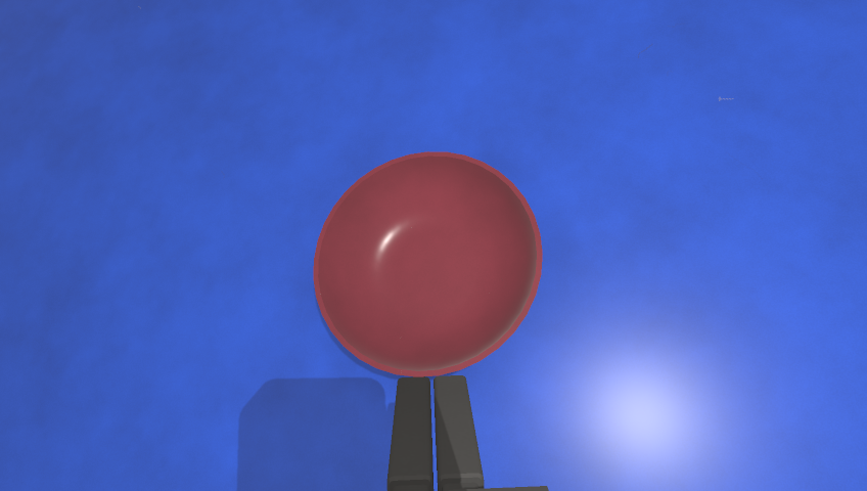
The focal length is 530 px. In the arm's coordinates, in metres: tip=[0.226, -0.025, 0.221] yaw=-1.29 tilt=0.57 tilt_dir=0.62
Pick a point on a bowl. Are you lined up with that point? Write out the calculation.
Bowl: at (427, 264)
Where the gripper would land: (498, 415)
Error right in the picture: about -0.036 m
Error up in the picture: about 0.091 m
Picture right, in the arm's axes = (cos(yaw), sin(yaw)) = (cos(-1.29), sin(-1.29)) = (0.277, -0.961)
Picture up, in the arm's axes = (-sin(yaw), cos(yaw)) = (0.961, 0.277)
Move = error right * picture right + error up * picture up = -0.036 * (0.277, -0.961) + 0.091 * (0.961, 0.277) = (0.077, 0.060) m
Target = tip + move = (0.226, -0.025) + (0.077, 0.060) = (0.303, 0.035) m
Distance to move = sqrt(0.077^2 + 0.060^2) = 0.098 m
Lined up (within 0.02 m)? 0.098 >= 0.02, so no
